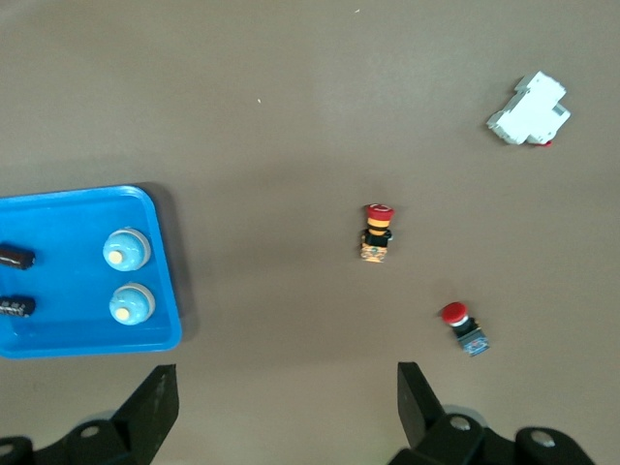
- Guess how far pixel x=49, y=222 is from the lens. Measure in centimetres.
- 57.3 cm.
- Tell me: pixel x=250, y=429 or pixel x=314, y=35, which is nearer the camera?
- Pixel x=314, y=35.
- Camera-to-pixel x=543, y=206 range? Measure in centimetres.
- 51.8 cm.
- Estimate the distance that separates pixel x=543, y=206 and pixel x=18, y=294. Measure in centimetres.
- 82.4 cm.
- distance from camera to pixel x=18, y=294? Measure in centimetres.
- 61.3 cm.
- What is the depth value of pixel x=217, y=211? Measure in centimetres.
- 55.4 cm.
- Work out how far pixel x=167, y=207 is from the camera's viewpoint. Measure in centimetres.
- 55.8 cm.
